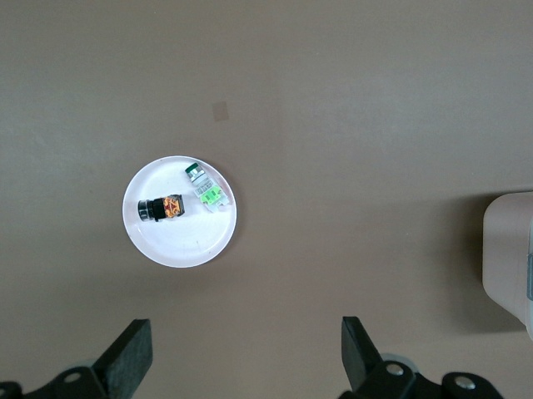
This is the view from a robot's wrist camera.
- the small white plate est. width: 0.19 m
- the small white plate depth from viewpoint: 0.55 m
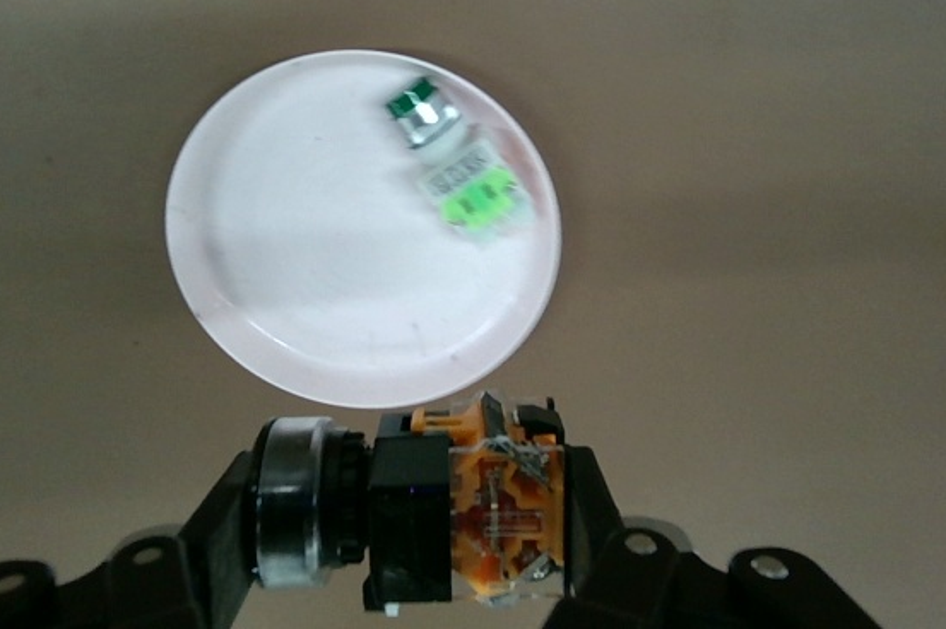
- the white plate est. width: 0.19 m
- the white plate depth from viewpoint: 0.34 m
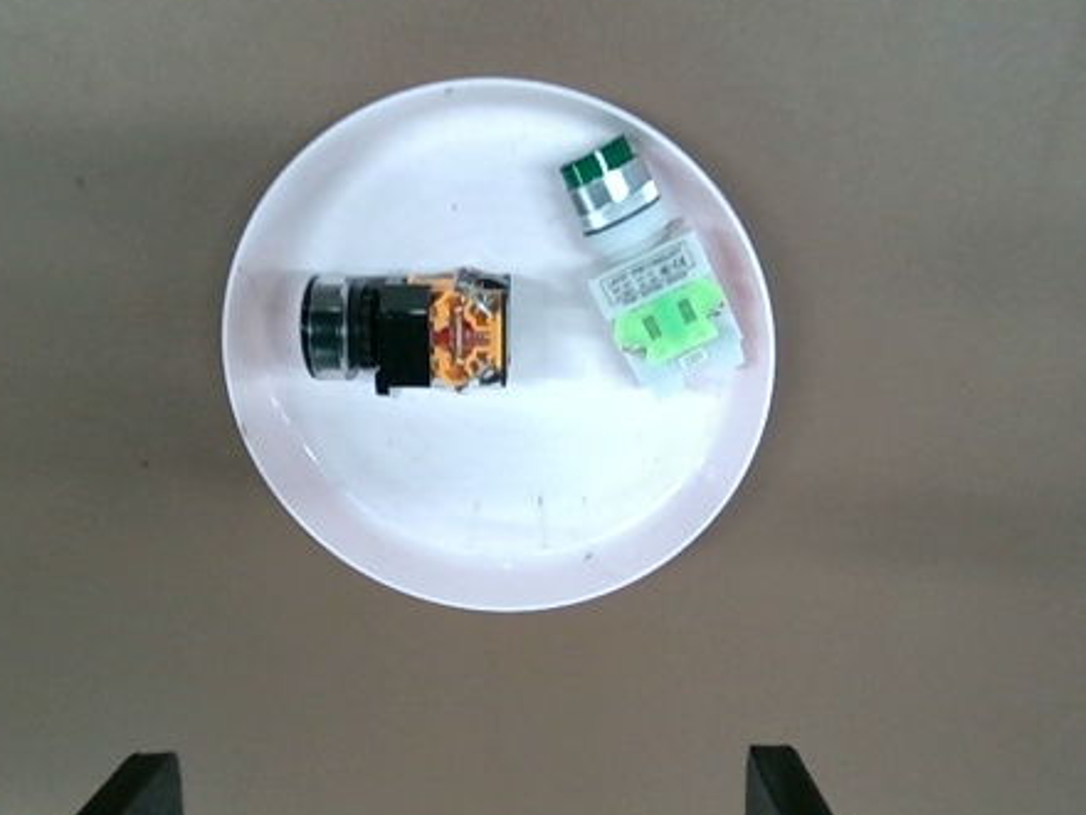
- the white plate depth from viewpoint: 0.35 m
